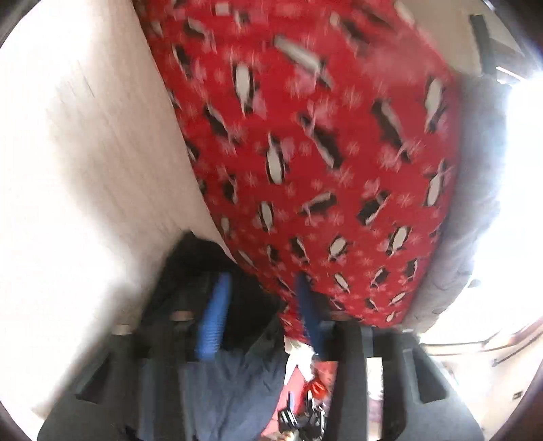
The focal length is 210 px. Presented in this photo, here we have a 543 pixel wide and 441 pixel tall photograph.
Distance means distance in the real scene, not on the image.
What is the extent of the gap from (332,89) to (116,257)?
218 mm

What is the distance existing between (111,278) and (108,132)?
0.399 ft

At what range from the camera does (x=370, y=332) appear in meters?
0.07

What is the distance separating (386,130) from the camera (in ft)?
0.44

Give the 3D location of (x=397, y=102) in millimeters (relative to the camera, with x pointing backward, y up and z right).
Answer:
(-115, 91, 101)

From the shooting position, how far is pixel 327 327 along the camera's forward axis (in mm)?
75

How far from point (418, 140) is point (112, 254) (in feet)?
0.88

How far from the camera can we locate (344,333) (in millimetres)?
69

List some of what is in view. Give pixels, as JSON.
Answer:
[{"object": "dark navy garment", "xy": [234, 380]}, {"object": "grey cushion", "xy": [475, 204]}, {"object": "white quilted mattress", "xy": [75, 176]}]

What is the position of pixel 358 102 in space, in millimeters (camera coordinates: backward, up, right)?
(-129, 91, 71)

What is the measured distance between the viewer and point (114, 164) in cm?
13.6

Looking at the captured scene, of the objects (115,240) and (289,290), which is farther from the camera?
(289,290)

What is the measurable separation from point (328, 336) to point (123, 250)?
0.17 meters

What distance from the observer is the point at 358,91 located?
4.81 inches

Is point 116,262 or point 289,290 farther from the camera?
point 289,290

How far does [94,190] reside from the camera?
0.12 metres

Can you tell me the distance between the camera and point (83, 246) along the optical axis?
11.3 cm
